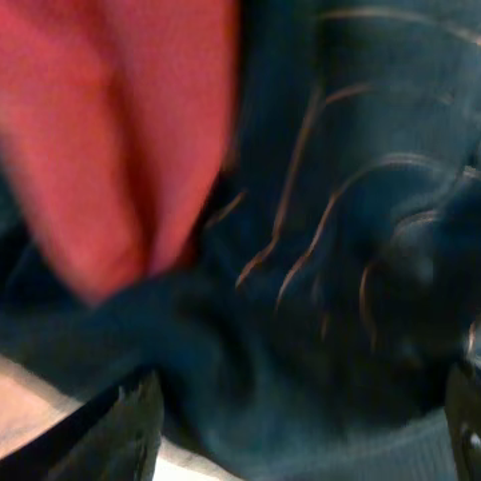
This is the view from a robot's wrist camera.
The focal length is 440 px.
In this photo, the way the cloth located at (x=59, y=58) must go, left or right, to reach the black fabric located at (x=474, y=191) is right.
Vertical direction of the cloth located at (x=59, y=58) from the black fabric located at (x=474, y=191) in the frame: up
